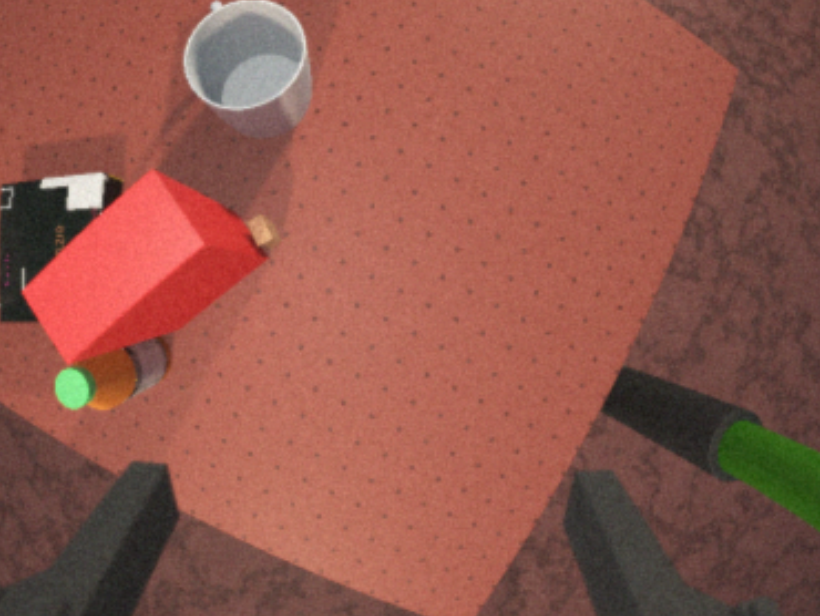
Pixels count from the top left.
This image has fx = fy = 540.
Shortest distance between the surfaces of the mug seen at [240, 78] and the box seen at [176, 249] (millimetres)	71
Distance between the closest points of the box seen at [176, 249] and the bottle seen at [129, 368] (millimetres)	19
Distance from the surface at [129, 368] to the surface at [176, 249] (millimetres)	170
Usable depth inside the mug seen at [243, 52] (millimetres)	106
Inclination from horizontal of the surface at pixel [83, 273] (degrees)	0
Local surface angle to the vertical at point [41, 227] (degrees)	90
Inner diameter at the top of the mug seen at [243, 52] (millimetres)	95
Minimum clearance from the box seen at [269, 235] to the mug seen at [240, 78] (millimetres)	79
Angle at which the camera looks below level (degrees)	84
